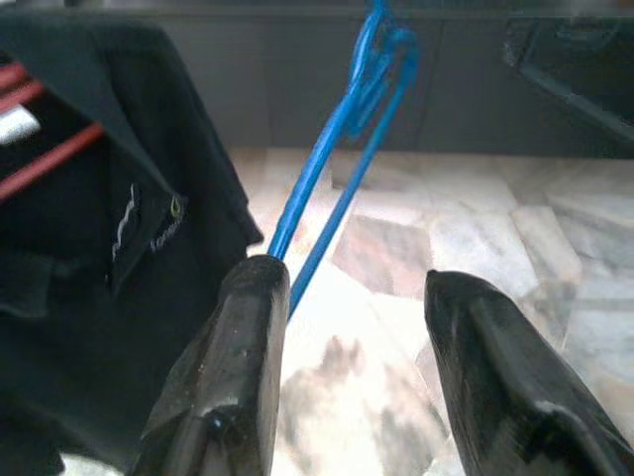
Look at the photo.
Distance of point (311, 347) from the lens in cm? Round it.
96

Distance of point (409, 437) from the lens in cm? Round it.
81

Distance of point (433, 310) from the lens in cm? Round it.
9

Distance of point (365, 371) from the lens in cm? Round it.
91

